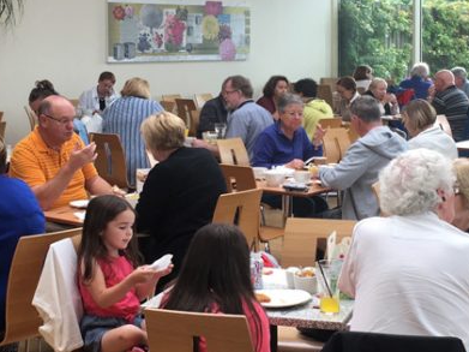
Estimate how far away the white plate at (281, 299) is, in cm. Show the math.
Endpoints: (258, 295), (311, 295)
True span ≈ 18.8 cm
Span in pixels = 311 - 258 = 53 px
Focal length ≈ 1140 px
Depth = focal length · true span / span in pixels = 1140 · 18.8 / 53 = 404.4 cm
